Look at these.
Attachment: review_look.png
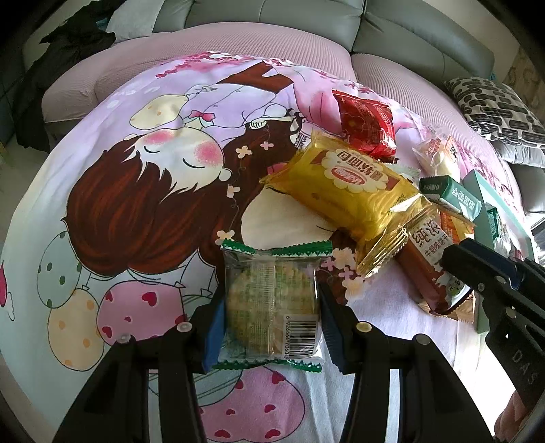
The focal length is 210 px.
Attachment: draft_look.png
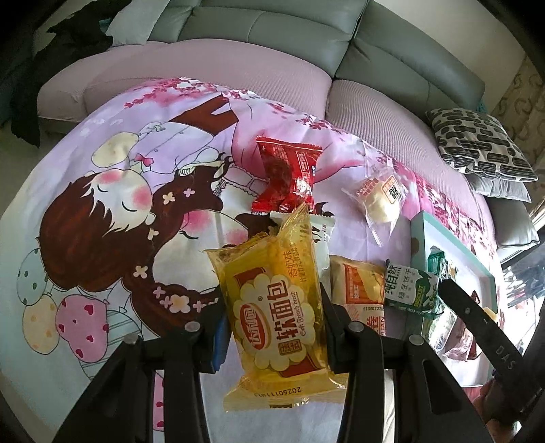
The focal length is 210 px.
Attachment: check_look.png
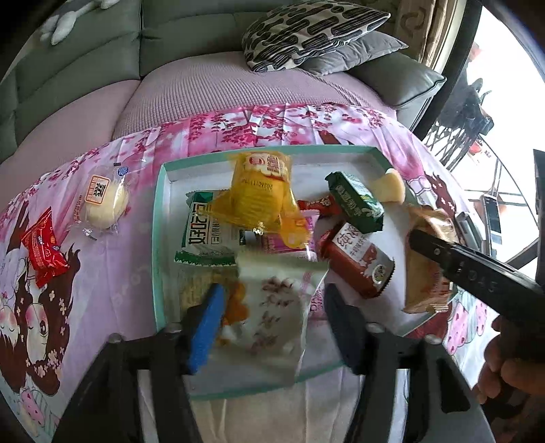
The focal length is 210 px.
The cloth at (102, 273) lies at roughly 16.6 cm from the camera.
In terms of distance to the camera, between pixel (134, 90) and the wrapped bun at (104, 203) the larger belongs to pixel (134, 90).
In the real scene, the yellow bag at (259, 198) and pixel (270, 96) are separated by 33.0 cm, point to point.
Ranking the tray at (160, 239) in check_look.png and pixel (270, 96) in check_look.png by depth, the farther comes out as pixel (270, 96) in check_look.png.
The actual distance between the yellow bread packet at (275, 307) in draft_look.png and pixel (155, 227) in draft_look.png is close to 14.2 cm.
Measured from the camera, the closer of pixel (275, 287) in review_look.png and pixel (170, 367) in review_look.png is pixel (170, 367) in review_look.png.
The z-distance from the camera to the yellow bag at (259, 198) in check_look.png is 15.5 cm.
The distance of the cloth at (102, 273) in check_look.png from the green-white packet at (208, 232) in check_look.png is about 13.3 cm.
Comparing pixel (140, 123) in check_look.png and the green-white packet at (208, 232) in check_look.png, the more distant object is pixel (140, 123) in check_look.png.
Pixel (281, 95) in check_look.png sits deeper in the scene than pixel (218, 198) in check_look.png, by 19.1 cm.
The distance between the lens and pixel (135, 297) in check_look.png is 16.1 cm.
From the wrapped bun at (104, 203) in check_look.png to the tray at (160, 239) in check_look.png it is 8.1 cm.
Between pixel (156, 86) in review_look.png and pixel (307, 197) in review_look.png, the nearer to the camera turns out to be pixel (307, 197) in review_look.png.
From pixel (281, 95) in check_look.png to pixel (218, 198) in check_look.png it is 32.7 cm.
